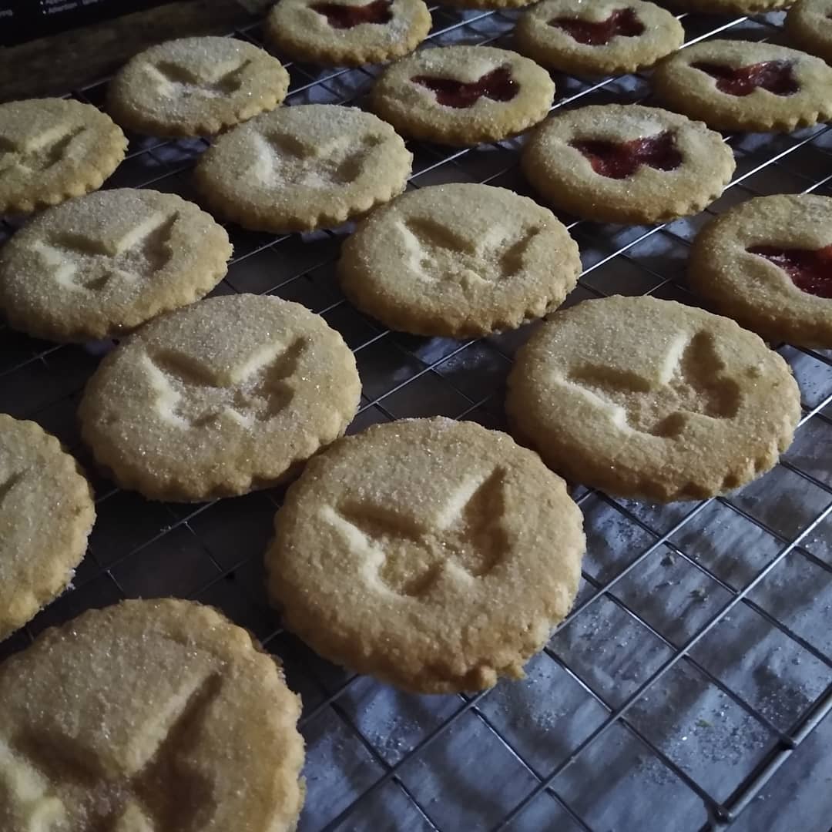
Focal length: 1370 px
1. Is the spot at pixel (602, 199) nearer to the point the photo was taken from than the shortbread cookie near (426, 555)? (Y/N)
N
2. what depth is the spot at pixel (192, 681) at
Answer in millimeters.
~261 mm
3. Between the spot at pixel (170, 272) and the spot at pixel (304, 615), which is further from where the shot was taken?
the spot at pixel (170, 272)
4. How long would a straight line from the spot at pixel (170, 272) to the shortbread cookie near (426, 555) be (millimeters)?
~104 mm
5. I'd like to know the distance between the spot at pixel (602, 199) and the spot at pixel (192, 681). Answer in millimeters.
~169 mm
